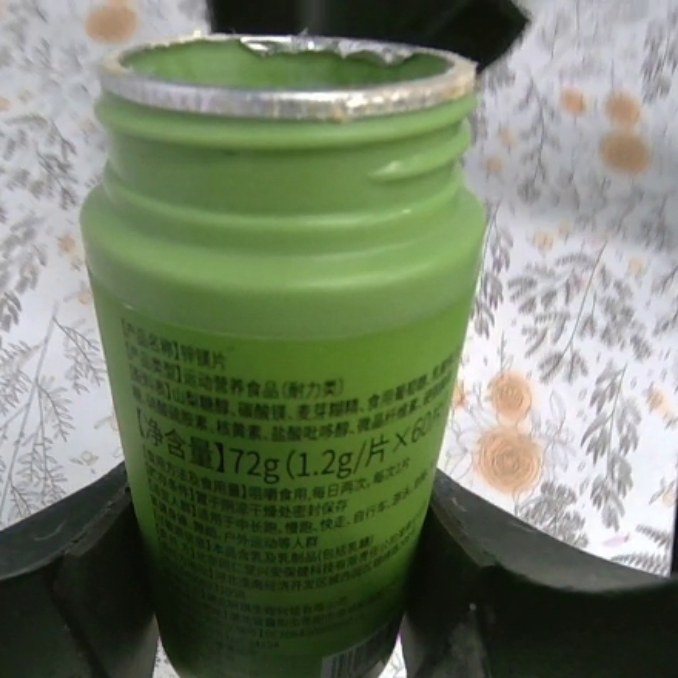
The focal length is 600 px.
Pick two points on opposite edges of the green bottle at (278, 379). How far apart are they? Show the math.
Actual size ≈ 4.4 cm
Edges: (111, 379), (453, 379)
Size in the image = 453 - 111 = 342 px
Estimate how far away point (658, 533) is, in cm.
36.7
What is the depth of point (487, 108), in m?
0.456
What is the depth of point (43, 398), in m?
0.372
